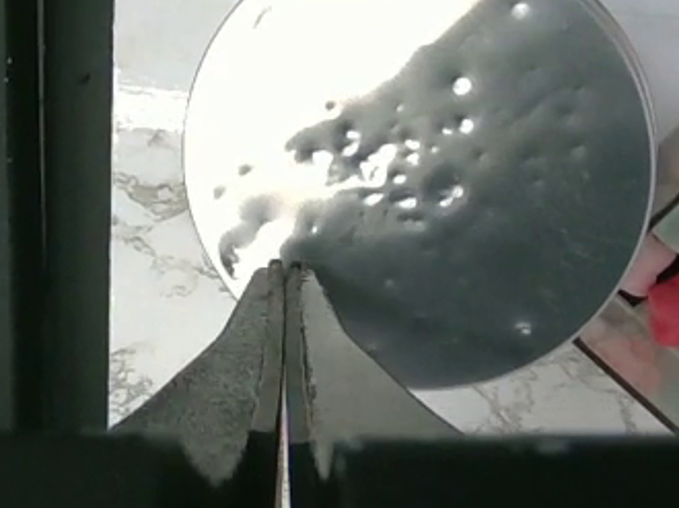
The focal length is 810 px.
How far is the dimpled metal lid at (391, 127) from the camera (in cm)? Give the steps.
Real size ~ 7.9 cm
Edges: (218, 34), (632, 256)
Size in the image = sqrt((632 - 218)**2 + (256 - 34)**2) = 470 px
Depth = focal length * real size / size in the image = 810 * 7.9 / 470 = 13.6 cm
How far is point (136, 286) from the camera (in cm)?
28.5
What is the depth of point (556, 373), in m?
0.248
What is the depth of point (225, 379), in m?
0.092
